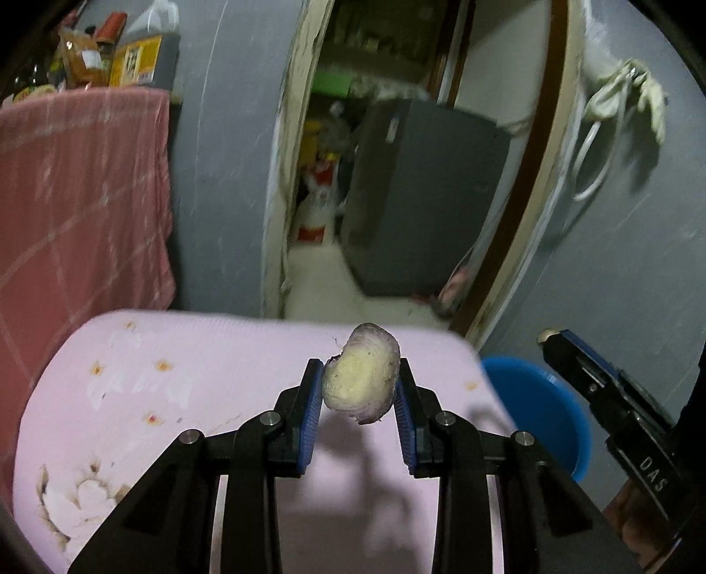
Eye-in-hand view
1. In terms of depth, which comes first from the camera: pixel (x=315, y=335) or pixel (x=418, y=294)? Use a full sentence.
Between pixel (x=418, y=294) and pixel (x=315, y=335), the nearer to the camera turns out to be pixel (x=315, y=335).
2. what depth is pixel (x=440, y=412) at
A rough figure will do. Tell me briefly.
The camera depth at pixel (x=440, y=412) is 8 centimeters.
3. Tell me the distance between the camera and pixel (x=565, y=283). A rough figure will do. Tell me briefly.
Pixel (x=565, y=283) lies at roughly 66 centimeters from the camera.
4. What is the true 3D distance from pixel (x=491, y=112) to pixel (x=315, y=335)? A rough figure will do. Tell me briefly.
Pixel (x=491, y=112) and pixel (x=315, y=335) are 138 centimeters apart.
